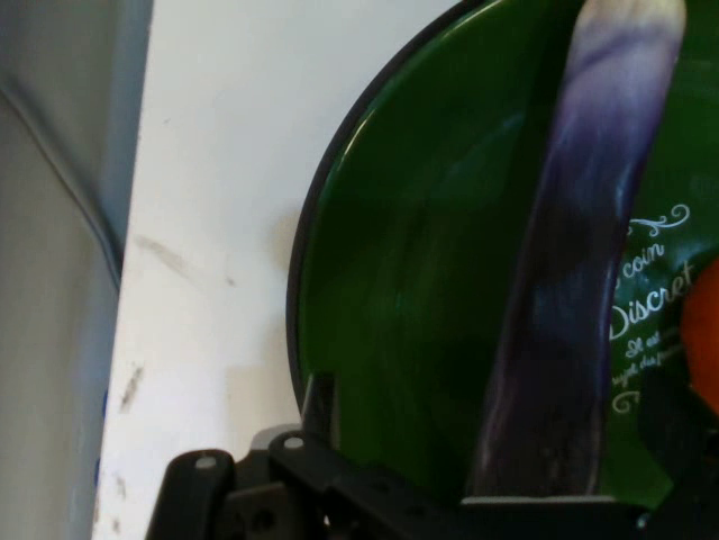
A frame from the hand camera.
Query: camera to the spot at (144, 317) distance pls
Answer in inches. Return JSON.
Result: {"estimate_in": 10.5}
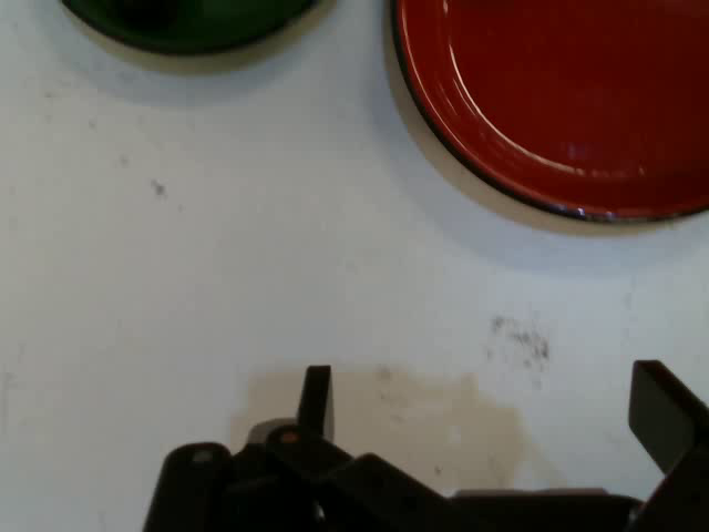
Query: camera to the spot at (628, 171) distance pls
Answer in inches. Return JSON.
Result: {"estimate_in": 14.5}
